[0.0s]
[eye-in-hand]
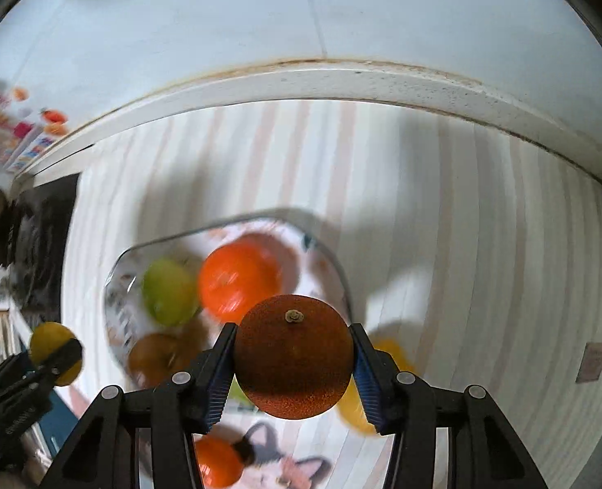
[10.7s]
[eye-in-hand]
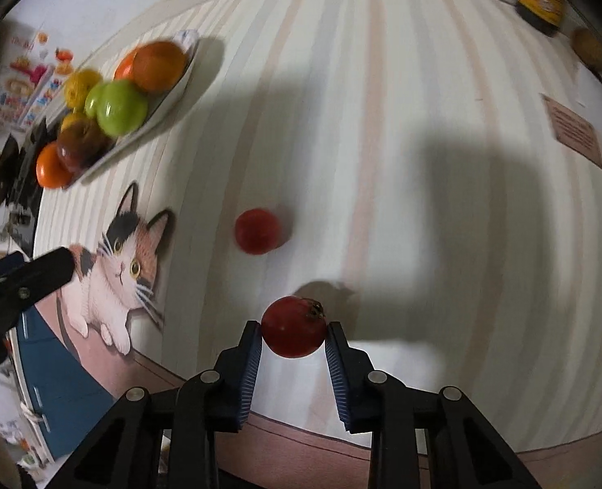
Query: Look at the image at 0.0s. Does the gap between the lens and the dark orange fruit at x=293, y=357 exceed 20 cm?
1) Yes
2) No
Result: 2
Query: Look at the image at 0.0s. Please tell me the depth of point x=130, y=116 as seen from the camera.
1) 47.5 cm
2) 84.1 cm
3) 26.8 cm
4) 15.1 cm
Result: 3
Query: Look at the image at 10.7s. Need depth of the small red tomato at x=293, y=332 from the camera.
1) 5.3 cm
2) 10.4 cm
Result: 2
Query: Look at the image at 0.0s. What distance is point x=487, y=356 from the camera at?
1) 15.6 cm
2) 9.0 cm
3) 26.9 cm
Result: 1
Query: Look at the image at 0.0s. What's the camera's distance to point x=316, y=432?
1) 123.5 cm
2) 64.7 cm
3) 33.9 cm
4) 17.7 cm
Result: 4
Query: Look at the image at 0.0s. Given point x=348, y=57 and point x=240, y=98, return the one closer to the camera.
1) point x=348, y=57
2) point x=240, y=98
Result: 1
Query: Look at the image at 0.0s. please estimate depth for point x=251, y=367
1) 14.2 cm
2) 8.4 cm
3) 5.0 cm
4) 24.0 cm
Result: 2
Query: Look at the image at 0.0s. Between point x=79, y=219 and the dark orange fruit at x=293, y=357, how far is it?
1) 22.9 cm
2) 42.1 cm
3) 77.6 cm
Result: 2
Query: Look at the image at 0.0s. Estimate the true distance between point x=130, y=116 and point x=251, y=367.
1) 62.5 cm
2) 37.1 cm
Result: 2
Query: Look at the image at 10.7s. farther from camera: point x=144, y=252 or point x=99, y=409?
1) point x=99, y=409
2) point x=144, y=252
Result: 1
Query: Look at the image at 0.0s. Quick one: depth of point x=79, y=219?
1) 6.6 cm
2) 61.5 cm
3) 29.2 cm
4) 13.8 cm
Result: 3
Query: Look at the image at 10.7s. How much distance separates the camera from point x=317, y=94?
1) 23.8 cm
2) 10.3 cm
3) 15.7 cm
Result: 3
